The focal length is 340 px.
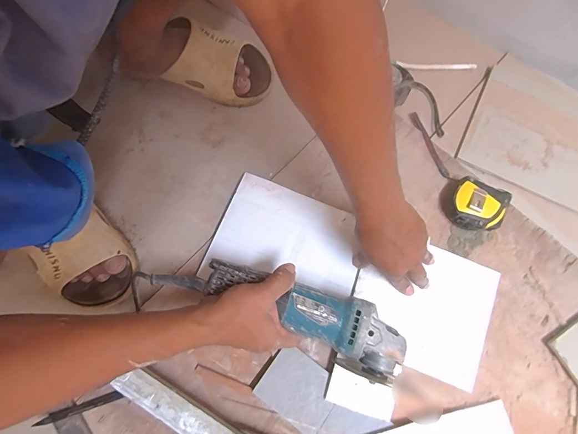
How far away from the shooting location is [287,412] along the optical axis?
43.2cm

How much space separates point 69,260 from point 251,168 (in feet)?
0.903

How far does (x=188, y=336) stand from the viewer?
0.332 meters

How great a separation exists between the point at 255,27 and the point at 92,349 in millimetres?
287

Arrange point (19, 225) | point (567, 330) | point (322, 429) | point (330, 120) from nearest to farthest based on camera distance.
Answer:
point (19, 225), point (330, 120), point (322, 429), point (567, 330)

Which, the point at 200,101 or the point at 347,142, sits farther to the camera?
the point at 200,101

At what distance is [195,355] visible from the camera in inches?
18.36

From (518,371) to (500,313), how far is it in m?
0.078

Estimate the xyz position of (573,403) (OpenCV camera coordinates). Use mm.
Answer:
(376, 246, 455)

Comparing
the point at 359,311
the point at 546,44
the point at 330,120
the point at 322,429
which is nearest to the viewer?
the point at 330,120

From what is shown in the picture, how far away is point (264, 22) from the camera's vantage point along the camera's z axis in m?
0.220

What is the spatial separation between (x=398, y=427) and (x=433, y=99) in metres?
0.488

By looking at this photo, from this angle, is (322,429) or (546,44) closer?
(322,429)

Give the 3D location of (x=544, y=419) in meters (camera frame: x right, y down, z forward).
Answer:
(0.336, 0.265, 0.450)

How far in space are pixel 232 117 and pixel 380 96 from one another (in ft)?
1.148

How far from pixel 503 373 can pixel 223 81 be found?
57.1 centimetres

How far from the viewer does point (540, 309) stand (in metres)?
0.487

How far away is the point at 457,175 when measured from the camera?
0.535m

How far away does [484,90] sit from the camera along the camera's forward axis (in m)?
0.577

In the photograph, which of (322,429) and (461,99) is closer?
(322,429)

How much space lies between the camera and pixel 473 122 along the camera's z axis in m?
0.572

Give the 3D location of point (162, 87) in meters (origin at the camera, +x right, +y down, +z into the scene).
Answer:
(-0.205, -0.210, 0.558)

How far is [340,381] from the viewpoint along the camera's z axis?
17.42 inches
